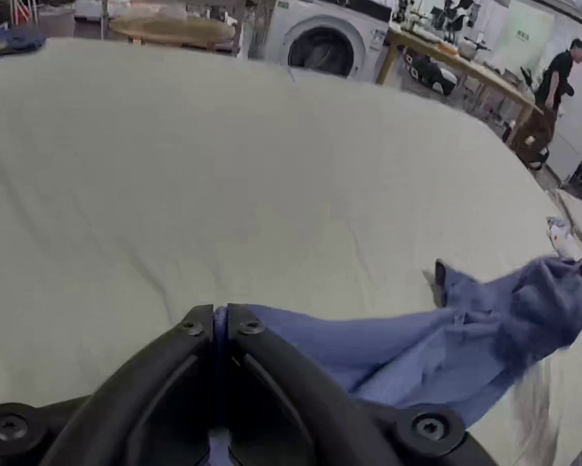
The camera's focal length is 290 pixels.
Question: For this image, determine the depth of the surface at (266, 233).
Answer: about 14.1 inches

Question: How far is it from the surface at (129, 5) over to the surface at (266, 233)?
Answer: about 71.5 inches

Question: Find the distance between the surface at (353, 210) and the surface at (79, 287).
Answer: about 14.7 inches

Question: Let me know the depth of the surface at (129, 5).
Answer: about 47.0 inches

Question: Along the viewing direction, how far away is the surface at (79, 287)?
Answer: about 8.9 inches

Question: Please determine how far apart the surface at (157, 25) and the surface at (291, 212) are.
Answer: about 61.1 inches

